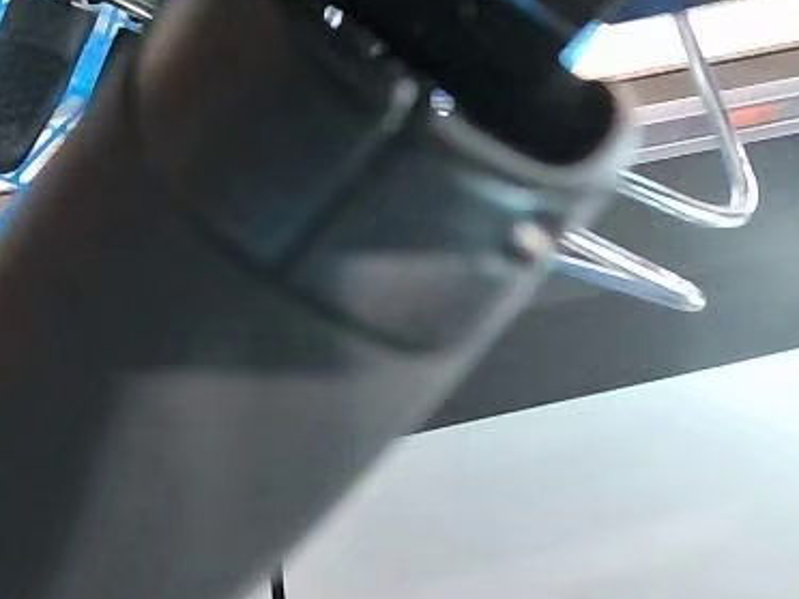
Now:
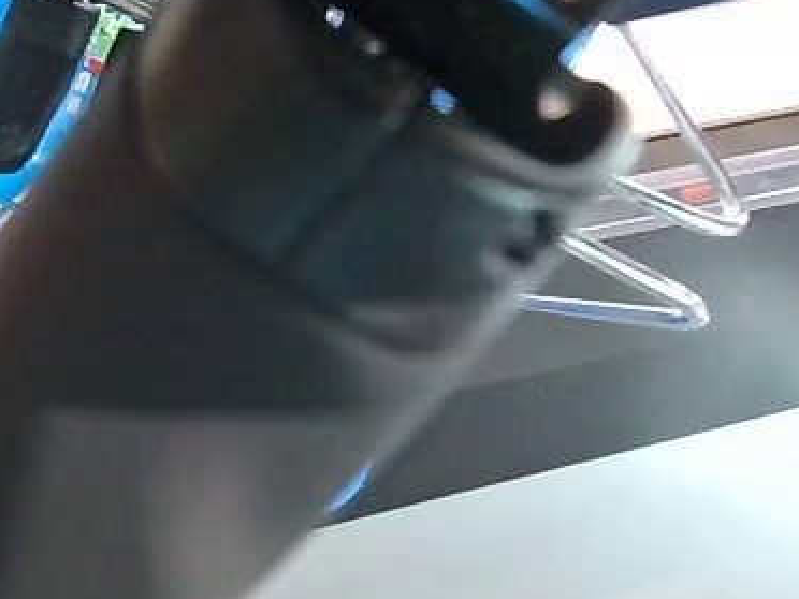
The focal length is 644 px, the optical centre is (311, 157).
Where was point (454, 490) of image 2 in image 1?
[491, 412]
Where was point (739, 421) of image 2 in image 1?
[783, 350]
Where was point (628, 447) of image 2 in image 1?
[667, 374]
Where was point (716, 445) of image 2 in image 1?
[758, 373]
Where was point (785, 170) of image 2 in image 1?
out of view
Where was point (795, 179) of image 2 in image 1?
out of view
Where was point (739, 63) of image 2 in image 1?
out of view
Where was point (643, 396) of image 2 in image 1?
[683, 323]
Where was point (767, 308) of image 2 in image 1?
out of view
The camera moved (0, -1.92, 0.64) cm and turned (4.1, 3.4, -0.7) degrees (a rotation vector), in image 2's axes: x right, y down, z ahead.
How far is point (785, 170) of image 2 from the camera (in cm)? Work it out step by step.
Same point in image 1: out of view, so can't triangulate
Depth ≈ 51.0 cm
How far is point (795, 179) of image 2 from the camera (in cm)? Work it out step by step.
Same point in image 1: out of view, so can't triangulate
Depth ≈ 50.3 cm
